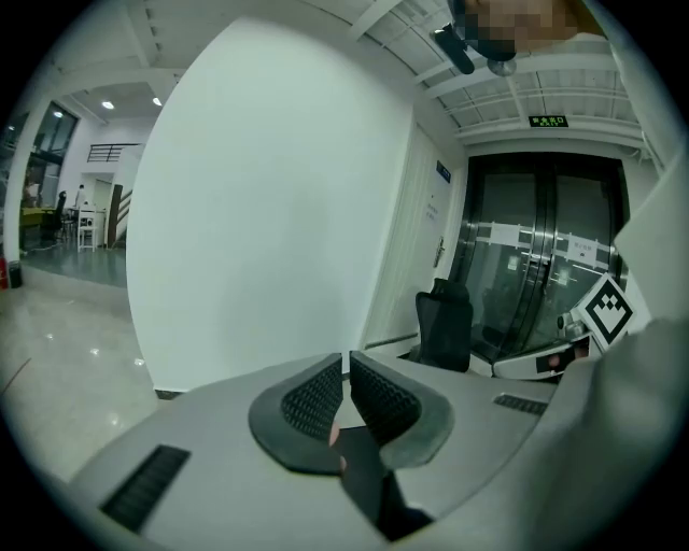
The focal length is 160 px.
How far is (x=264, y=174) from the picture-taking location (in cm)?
63.7

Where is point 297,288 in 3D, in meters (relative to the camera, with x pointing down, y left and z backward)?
(0.087, 0.260, -0.872)

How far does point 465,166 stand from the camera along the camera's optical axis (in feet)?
5.07

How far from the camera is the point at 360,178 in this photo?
0.89m

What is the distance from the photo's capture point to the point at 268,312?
817 millimetres

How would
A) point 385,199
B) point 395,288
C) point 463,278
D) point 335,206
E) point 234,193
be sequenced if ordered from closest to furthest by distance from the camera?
point 234,193, point 335,206, point 385,199, point 395,288, point 463,278

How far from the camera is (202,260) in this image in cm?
59.4

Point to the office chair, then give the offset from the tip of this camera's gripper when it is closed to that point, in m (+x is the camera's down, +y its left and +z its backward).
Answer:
(444, 328), offset (0.346, -0.703, -0.918)

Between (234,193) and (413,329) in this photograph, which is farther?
(413,329)

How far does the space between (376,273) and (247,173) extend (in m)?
0.96

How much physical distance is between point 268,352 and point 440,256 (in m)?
1.81

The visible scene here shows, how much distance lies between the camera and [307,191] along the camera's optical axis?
2.495ft

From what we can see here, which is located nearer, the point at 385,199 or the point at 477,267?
the point at 385,199

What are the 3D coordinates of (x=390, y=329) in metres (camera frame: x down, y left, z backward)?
(0.541, -0.431, -1.472)

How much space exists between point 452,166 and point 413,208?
2.989 ft

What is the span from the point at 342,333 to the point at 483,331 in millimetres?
1626

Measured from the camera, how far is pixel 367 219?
0.99 meters

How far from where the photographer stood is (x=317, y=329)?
1.01 m
